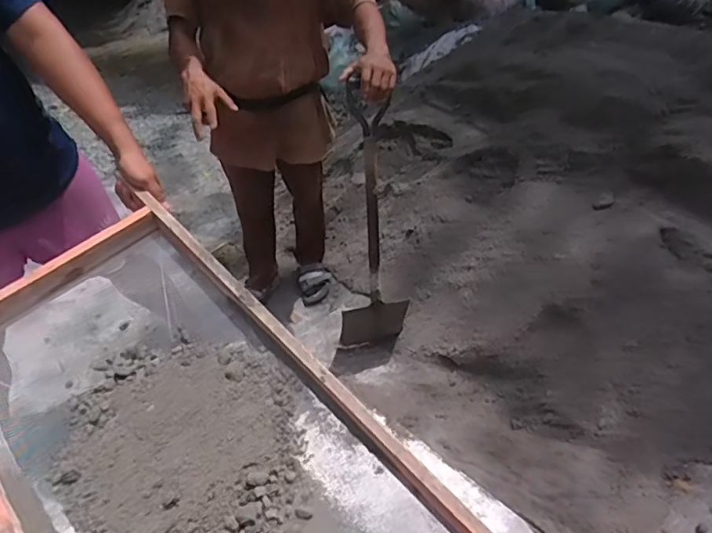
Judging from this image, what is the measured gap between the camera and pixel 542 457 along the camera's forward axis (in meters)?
1.66

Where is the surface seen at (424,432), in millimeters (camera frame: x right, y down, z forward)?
(212, 516, 1706)

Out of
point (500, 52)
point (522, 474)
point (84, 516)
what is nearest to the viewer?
point (84, 516)

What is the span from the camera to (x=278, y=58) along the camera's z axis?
1468mm

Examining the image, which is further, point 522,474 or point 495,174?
point 495,174

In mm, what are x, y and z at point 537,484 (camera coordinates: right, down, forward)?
(529, 634, 1603)

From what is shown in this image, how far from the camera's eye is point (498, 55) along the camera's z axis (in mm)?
2082

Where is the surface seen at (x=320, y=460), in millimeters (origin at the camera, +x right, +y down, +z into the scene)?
(-105, 577, 1628)

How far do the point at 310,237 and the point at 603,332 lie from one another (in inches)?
42.39

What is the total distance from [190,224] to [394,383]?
4.348 ft

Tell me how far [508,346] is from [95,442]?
132.2 centimetres

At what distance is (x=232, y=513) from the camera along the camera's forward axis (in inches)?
29.55

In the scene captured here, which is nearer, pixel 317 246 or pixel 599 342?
pixel 599 342

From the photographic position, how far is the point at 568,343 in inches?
68.14

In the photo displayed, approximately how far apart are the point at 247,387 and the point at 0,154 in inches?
30.74

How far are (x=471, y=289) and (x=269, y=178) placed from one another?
0.78 metres

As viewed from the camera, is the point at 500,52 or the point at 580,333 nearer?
the point at 580,333

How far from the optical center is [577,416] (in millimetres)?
1689

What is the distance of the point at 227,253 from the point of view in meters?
2.40

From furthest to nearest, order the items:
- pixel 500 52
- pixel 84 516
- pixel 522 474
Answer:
pixel 500 52 > pixel 522 474 > pixel 84 516

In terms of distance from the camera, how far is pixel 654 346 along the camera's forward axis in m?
1.71

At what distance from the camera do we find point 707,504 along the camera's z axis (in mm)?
1526

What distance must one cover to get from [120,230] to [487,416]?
1256mm
